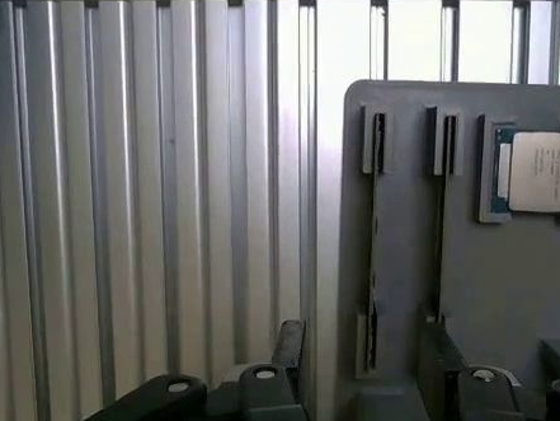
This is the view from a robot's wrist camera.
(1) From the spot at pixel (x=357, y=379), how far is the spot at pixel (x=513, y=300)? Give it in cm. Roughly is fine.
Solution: 10
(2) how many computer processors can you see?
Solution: just one
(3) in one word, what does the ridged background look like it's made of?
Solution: metal
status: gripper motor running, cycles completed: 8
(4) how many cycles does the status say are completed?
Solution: 8 cycles
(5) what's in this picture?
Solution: black gripper parts in front of a ridged silvery metal surface, with a grey plate on the right that has slots and a computer chip held in it.
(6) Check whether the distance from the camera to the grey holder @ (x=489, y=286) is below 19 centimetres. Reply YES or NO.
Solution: NO.
